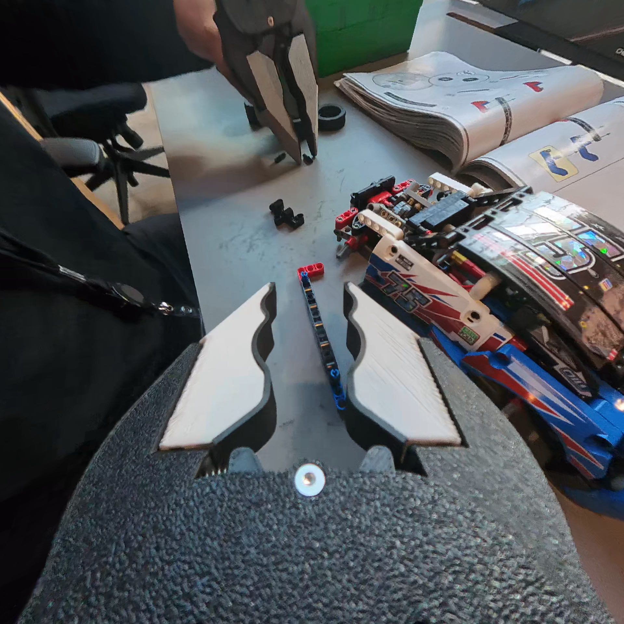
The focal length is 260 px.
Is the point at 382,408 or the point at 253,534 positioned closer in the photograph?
the point at 253,534

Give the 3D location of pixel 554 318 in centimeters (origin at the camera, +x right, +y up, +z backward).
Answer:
(11.1, -0.3, -12.0)

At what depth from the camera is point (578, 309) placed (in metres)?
0.122

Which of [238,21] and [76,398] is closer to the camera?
[76,398]

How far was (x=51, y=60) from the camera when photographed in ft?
0.874

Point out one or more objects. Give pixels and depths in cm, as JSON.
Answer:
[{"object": "pin", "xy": [307, 159], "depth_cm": 30.7}, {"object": "long black beam", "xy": [320, 334], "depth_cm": 18.7}, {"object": "part-built lego car", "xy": [473, 286], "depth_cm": 14.7}]

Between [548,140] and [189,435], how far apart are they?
1.192 ft

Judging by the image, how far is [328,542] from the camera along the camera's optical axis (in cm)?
4.3

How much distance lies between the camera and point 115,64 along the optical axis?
279 mm

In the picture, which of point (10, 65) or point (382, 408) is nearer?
point (382, 408)

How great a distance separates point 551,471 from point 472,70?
0.501 metres

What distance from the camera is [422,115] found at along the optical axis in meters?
0.281

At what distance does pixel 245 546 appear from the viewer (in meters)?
0.043

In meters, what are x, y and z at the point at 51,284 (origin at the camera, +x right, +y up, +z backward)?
(-0.169, 0.018, -0.169)

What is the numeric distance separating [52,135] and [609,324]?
54.68 inches

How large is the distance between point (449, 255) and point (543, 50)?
53.2 centimetres

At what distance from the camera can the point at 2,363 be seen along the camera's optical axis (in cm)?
14.5

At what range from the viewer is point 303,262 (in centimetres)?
23.6
